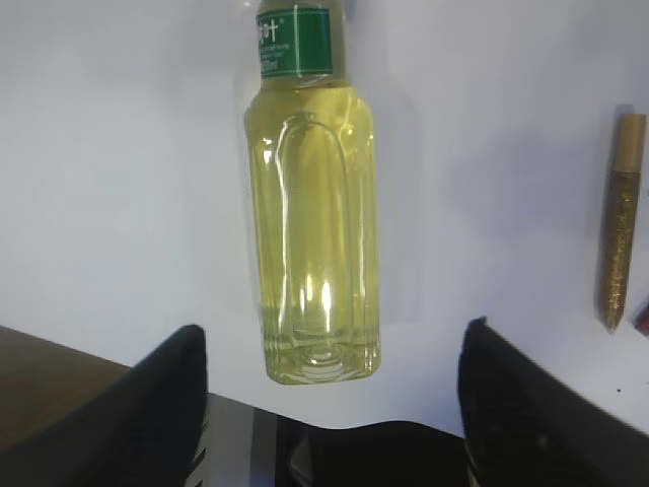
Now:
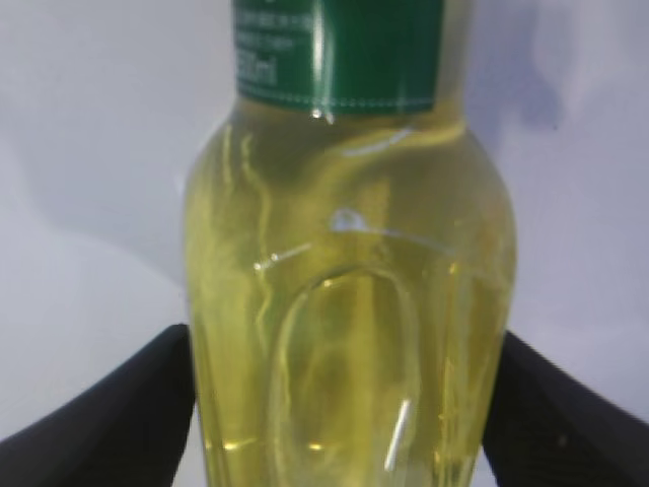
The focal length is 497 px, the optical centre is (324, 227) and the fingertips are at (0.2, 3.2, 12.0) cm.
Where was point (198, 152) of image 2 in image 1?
[247, 107]
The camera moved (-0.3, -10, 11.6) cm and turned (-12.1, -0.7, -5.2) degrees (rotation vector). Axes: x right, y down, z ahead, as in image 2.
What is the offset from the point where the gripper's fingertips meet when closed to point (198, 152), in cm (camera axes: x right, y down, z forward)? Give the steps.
Match in image 1: (247, 107)
Lens distortion: small
With the camera's turn undone = (247, 107) rotated by (12.1, 0.7, 5.2) degrees = (264, -18)
Parallax in y = -18 - 152 = -170 px
Pixels from centre = -18 - 227 = -245 px
Depth = (focal length × move down - pixels from centre × move ahead) / parallax = (497 × (-10) - (-245) × 11.6) / (-170) = (-4970 - (-2842)) / (-170) = -2128 / (-170) = 12.5 cm
Right of the camera = (x - centre x) × depth / focal length = (198 - 324) × 12.5 / 497 = -3.2 cm
Down from the camera = (y - centre y) × depth / focal length = (152 - 227) × 12.5 / 497 = -1.9 cm
Offset = (right, down, depth) - fingertips = (-3.2, -1.9, 12.5) - (0.2, 3.2, 12.0) = (-3.4, -5.1, 0.5) cm
If I closed now, would that point be between the fingertips? no
